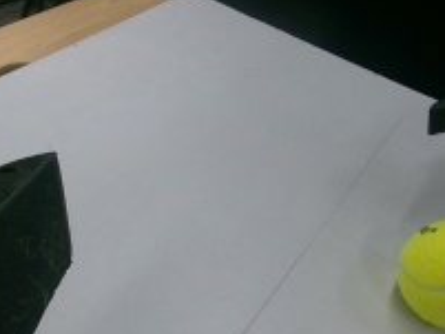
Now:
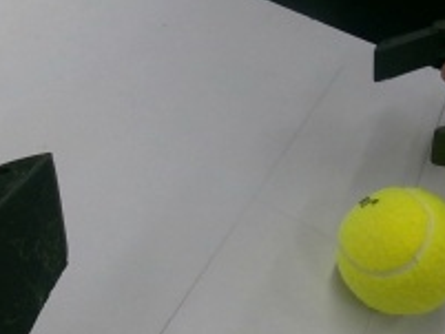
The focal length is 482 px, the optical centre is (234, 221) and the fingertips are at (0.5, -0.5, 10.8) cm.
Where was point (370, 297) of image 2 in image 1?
[426, 311]
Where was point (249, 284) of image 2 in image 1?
[320, 294]
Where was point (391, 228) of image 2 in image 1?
out of view
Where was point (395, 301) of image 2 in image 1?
out of view
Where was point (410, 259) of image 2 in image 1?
out of view
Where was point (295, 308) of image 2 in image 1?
[359, 317]
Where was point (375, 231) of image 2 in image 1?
[433, 253]
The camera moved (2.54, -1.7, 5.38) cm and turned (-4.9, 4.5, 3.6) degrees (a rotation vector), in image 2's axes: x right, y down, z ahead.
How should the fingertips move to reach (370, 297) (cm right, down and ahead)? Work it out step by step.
Match in image 1: (426, 311)
Lens distortion: small
With the camera's turn undone = (426, 311) rotated by (4.9, -4.5, -3.6) degrees = (385, 256)
Disparity in y = 256 - 297 = -41 px
Pixels from centre = 256 - 221 = 35 px
Depth = (focal length × move down - pixels from centre × move ahead) / disparity = (482 × (-1.7) - 35 × 5.38) / (-41) = (-819.4 - 188.3) / (-41) = -1007.7 / (-41) = 24.6 cm
Right of the camera = (x - centre x) × depth / focal length = (370 - 234) × 24.6 / 482 = 6.9 cm
Down from the camera = (y - centre y) × depth / focal length = (297 - 221) × 24.6 / 482 = 3.9 cm
From the fingertips = (right, down, depth) - fingertips = (6.9, 3.9, 24.6) - (0.5, -0.5, 10.8) = (6.4, 4.4, 13.8) cm
Would the fingertips close on that exact spot? no
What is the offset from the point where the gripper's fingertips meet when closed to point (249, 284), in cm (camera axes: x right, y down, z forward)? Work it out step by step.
Match in image 1: (320, 294)
Lens distortion: small
With the camera's turn undone = (320, 294) rotated by (4.9, -4.5, -3.6) degrees = (284, 247)
Disparity in y = 247 - 284 = -37 px
Pixels from centre = 247 - 221 = 26 px
Depth = (focal length × move down - pixels from centre × move ahead) / disparity = (482 × (-1.7) - 26 × 5.38) / (-37) = (-819.4 - 139.88) / (-37) = -959.28 / (-37) = 25.9 cm
Right of the camera = (x - centre x) × depth / focal length = (249 - 234) × 25.9 / 482 = 0.8 cm
Down from the camera = (y - centre y) × depth / focal length = (284 - 221) × 25.9 / 482 = 3.4 cm
From the fingertips = (right, down, depth) - fingertips = (0.8, 3.4, 25.9) - (0.5, -0.5, 10.8) = (0.3, 3.9, 15.1) cm
Would the fingertips close on that exact spot? no
